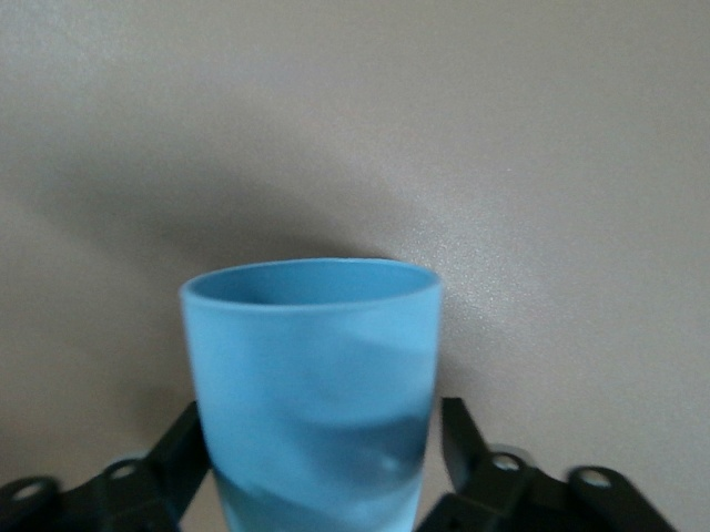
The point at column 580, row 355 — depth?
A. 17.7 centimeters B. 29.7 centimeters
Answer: A
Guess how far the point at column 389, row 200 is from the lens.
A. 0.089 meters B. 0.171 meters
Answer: B
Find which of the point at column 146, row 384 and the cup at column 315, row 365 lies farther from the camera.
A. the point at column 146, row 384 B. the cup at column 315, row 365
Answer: A
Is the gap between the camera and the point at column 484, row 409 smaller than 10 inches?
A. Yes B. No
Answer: A
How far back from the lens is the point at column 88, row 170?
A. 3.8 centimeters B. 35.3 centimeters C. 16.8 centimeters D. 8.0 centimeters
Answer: C
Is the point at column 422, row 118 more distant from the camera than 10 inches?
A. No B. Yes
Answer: A
